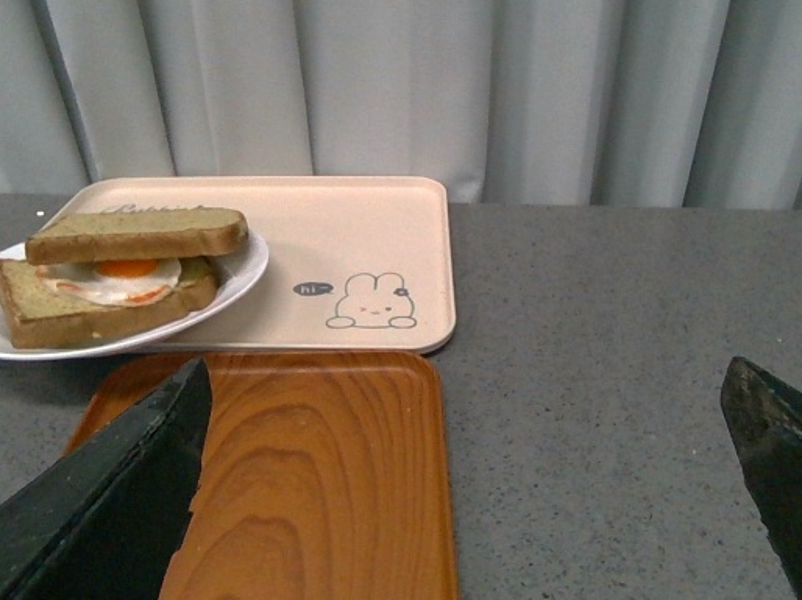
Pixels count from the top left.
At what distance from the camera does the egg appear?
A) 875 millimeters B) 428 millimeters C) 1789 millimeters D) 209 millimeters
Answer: B)
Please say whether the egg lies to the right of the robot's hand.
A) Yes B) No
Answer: B)
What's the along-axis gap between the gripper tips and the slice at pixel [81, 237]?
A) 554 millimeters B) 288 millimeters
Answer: B)
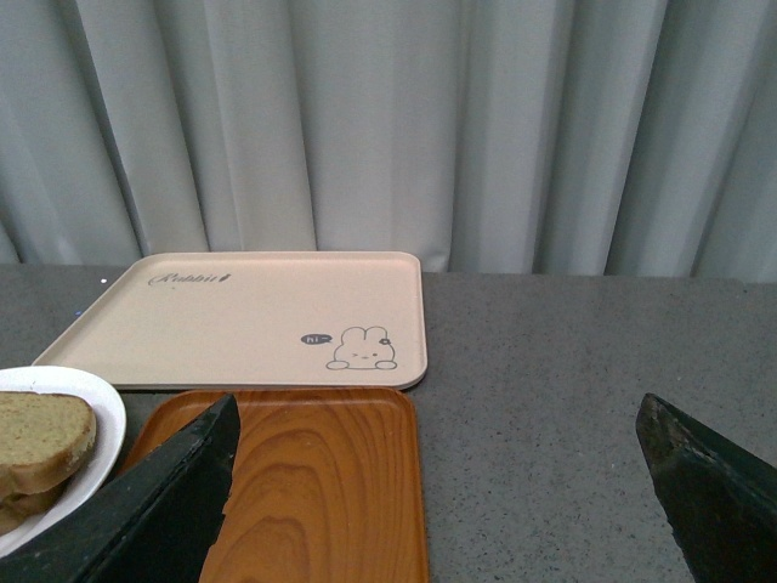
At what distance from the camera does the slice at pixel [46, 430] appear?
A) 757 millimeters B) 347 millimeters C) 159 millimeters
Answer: B)
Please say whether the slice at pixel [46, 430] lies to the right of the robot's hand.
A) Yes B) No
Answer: B)
